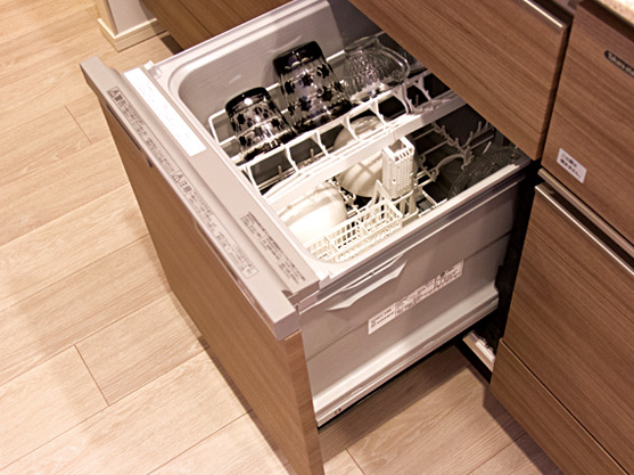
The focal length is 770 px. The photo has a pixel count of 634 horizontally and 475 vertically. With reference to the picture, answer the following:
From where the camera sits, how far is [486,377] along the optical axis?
1.43 metres

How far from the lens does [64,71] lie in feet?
6.82

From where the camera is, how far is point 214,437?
142 centimetres

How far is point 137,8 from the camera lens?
2082 mm

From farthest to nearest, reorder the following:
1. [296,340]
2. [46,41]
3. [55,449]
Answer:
[46,41] → [55,449] → [296,340]

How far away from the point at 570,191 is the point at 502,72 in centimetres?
15

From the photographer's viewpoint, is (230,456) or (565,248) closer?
(565,248)

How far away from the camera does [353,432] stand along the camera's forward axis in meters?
1.39

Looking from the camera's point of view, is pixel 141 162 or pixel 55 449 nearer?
pixel 141 162

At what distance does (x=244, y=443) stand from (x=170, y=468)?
0.14 meters

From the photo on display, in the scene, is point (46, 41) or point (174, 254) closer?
point (174, 254)

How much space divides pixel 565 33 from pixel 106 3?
1589mm

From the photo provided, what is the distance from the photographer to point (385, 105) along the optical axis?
1.23 m

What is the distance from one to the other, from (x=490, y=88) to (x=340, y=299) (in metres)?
0.30

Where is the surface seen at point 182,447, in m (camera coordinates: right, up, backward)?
(-0.25, -0.38, -1.41)

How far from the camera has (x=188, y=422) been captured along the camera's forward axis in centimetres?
144

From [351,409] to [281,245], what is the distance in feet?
2.20

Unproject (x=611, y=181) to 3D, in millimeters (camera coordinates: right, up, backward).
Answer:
(292, 55, -764)

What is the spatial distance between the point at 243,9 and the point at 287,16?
1.05 ft

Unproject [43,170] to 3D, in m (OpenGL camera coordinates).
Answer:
(-0.66, 0.16, -1.85)

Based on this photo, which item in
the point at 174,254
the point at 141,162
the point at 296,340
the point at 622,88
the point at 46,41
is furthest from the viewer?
the point at 46,41

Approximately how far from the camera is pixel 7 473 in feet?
4.58

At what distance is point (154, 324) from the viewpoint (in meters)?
1.57
